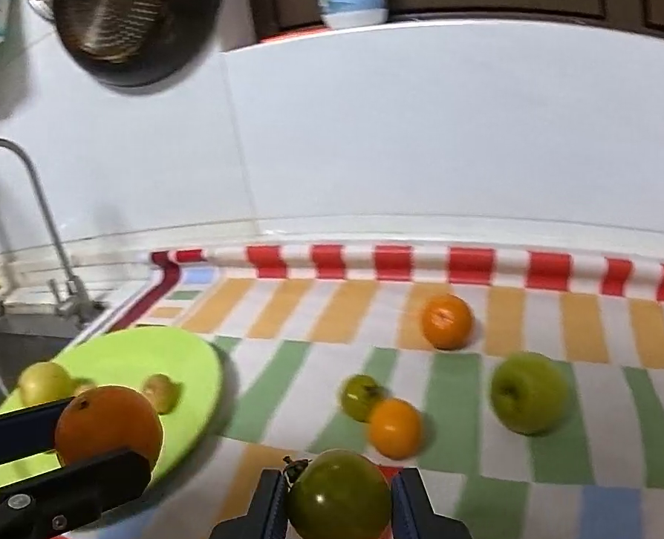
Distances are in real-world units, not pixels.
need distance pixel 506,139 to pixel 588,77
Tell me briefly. They're about 9.8 cm apart.
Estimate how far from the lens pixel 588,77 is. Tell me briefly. Around 32.7 cm.
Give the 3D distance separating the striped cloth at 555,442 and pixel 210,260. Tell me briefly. 39.9 cm
